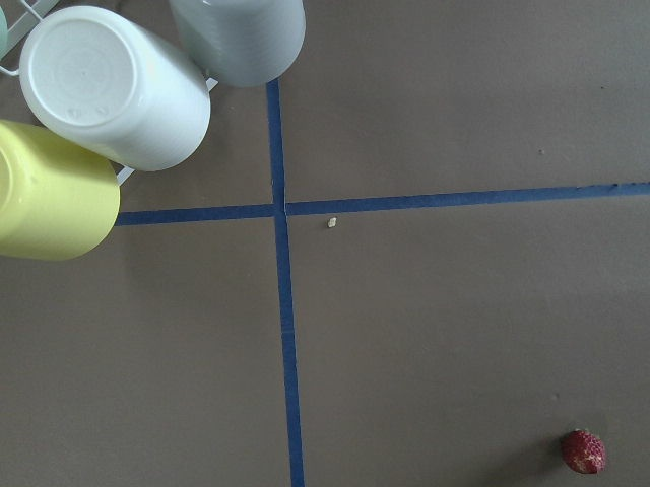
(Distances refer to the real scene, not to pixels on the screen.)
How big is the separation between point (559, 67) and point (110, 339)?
400mm

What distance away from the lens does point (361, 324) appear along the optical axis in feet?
1.18

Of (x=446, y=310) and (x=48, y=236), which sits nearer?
(x=48, y=236)

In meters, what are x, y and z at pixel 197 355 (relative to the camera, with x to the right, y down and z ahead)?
(-0.096, 0.082, 0.353)

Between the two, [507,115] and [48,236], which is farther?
[507,115]

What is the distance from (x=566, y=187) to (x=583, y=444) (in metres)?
0.19

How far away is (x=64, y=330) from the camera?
34.8cm

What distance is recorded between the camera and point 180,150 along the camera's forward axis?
10.12 inches

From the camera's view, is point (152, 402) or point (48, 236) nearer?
point (48, 236)

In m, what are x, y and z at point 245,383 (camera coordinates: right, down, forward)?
(-0.060, 0.103, 0.355)

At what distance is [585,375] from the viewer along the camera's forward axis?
36.9cm

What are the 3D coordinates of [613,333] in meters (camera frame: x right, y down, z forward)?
(0.226, 0.068, 0.370)

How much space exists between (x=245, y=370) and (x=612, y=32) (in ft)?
1.27

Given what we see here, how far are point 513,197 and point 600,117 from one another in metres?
0.09

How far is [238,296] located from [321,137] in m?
0.14

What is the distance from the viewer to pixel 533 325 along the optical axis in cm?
36.6

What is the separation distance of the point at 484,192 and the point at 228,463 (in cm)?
28.4

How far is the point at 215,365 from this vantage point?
35.4cm

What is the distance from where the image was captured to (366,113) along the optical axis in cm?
35.8

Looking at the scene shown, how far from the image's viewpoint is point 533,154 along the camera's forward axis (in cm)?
36.5

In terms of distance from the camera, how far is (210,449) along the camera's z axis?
0.35m
